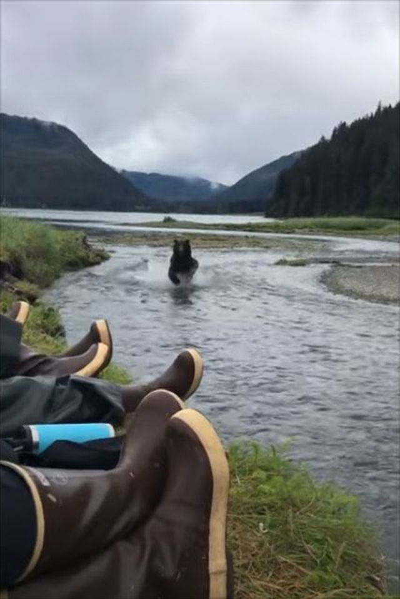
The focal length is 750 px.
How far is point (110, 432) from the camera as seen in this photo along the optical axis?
2.80 metres

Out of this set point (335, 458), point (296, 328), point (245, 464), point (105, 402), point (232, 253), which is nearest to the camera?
point (105, 402)

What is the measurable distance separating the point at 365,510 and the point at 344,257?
2854cm

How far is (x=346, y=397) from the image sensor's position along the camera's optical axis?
7555 millimetres

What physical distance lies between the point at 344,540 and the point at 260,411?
3.32 m

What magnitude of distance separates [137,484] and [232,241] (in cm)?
4387

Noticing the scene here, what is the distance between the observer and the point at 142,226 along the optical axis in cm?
7700

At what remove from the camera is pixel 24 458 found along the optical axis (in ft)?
7.59

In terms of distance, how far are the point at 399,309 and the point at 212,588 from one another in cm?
1375

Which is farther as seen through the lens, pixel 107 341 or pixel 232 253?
pixel 232 253

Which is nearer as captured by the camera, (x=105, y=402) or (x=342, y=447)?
(x=105, y=402)

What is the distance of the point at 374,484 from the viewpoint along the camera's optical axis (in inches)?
198

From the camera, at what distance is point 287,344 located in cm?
1078

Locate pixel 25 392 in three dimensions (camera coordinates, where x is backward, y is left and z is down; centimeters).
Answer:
(-328, 76, 41)

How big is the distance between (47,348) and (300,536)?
4.33 m

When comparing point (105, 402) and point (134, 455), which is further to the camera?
point (105, 402)

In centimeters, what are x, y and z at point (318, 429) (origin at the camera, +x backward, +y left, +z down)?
(-634, -100, 110)

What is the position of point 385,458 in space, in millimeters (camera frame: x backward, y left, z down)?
(-5586, -1386, 1181)

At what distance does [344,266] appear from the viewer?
26906 millimetres

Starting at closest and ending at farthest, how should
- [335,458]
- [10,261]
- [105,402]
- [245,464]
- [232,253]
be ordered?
[105,402] < [245,464] < [335,458] < [10,261] < [232,253]

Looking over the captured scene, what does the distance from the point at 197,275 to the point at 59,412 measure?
19.4 meters

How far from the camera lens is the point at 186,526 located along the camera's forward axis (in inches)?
75.5

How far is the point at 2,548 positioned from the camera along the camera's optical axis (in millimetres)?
1687
